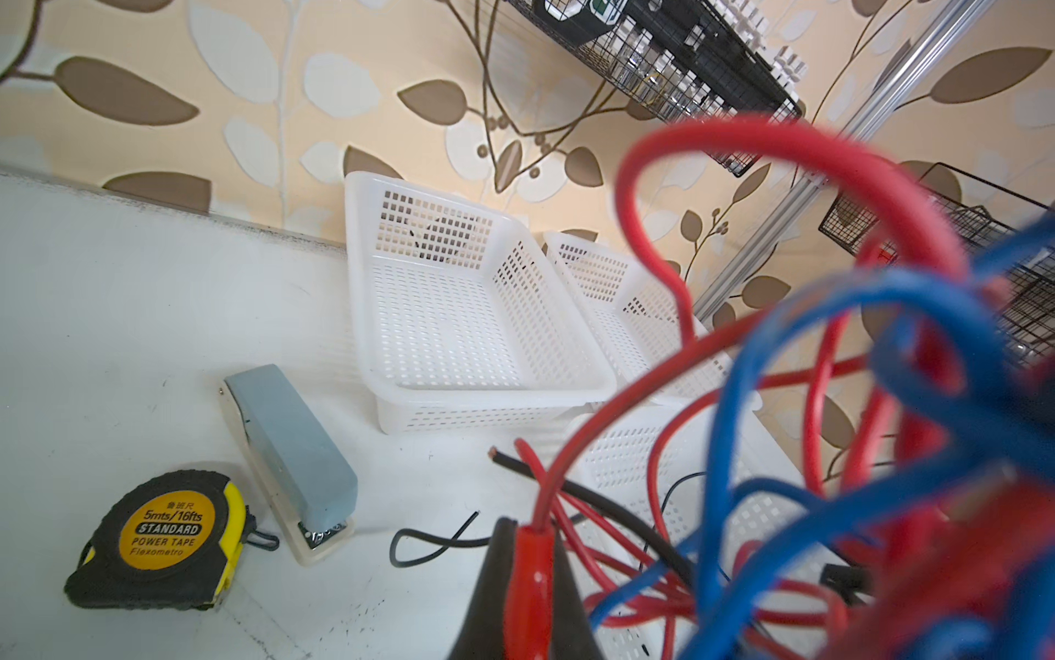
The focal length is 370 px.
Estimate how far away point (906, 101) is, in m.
0.643
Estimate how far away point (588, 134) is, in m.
0.556
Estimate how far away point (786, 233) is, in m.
0.780
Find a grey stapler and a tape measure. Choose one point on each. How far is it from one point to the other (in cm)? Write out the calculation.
Grey stapler: pixel (297, 450), depth ≈ 25.3 cm
Tape measure: pixel (166, 538), depth ≈ 21.3 cm
Offset across the image ≈ 6.3 cm
Depth offset = 25.3 - 21.3 = 4.0 cm
Distance = √(offset across the image² + depth offset²) = √(6.3² + 4.0²) = 7.5 cm
